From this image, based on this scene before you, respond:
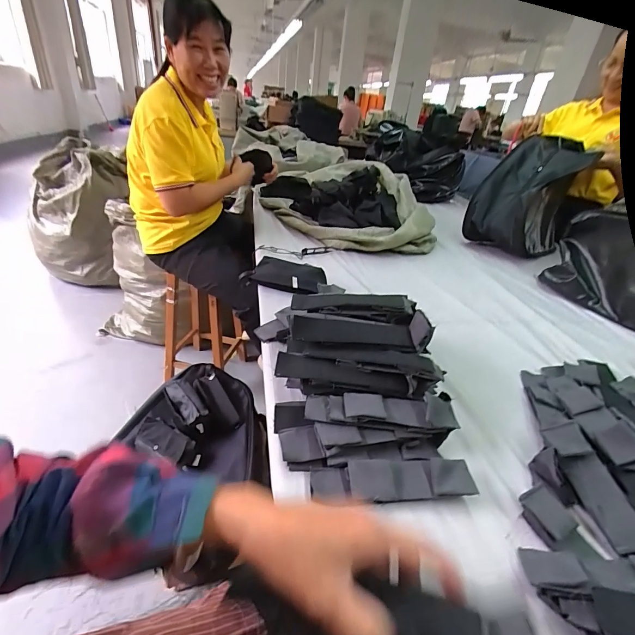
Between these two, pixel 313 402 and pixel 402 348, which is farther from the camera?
pixel 402 348

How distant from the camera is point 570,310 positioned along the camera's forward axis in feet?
3.109

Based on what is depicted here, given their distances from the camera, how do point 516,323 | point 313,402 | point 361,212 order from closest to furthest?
point 313,402, point 516,323, point 361,212

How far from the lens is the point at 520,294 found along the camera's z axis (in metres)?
0.998

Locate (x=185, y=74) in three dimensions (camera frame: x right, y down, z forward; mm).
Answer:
(-347, -640, 926)

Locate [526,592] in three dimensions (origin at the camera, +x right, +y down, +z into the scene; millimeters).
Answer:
(202, 265, 338)

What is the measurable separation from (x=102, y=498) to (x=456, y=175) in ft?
6.794

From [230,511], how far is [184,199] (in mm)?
1025

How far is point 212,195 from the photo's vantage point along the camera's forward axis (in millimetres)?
1132

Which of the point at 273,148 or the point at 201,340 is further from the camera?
the point at 273,148

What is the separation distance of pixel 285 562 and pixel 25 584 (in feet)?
0.685

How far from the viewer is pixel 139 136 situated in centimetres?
101.2

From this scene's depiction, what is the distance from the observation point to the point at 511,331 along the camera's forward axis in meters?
0.824

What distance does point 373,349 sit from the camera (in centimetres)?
52.3

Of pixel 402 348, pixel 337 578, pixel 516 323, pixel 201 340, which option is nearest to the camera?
pixel 337 578

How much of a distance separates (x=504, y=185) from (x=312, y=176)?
85.6 centimetres

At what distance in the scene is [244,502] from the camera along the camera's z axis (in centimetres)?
25.1

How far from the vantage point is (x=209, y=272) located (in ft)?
3.728

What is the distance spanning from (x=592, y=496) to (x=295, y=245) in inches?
36.35

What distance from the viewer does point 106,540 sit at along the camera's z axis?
244 millimetres

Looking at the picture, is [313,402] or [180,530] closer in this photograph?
[180,530]

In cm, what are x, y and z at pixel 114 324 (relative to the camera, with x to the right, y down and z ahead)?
(-107.7, 3.6, 185.7)

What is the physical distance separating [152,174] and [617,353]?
4.099 ft
